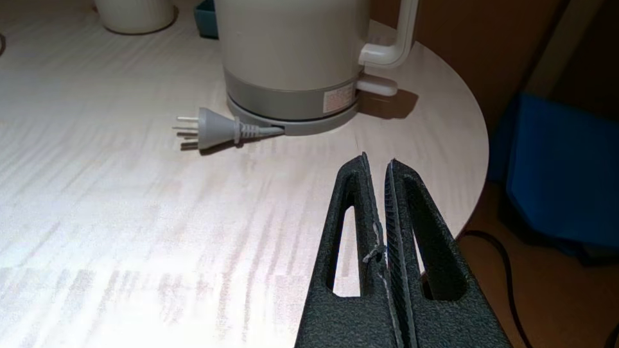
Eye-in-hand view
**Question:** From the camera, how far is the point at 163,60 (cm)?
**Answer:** approx. 49.5 cm

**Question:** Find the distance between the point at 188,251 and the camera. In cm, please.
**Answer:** approx. 30.0 cm

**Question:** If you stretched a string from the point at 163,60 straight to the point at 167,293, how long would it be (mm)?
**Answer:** approx. 311 mm

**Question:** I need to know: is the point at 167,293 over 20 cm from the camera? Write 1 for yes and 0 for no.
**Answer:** 1

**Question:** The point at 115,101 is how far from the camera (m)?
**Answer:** approx. 0.438 m

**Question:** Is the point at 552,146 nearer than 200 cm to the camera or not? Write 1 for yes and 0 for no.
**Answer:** 1

